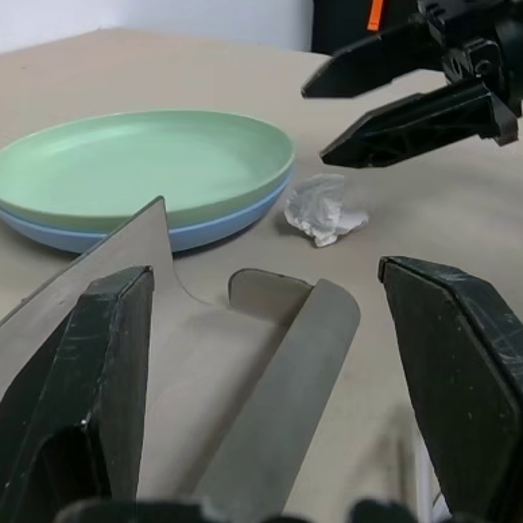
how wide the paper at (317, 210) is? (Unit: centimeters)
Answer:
3.5 cm
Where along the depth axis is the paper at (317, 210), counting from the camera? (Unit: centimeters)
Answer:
29.6 cm
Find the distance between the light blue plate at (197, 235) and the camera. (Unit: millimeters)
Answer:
266 mm
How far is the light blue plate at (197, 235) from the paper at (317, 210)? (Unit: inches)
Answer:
2.9 in
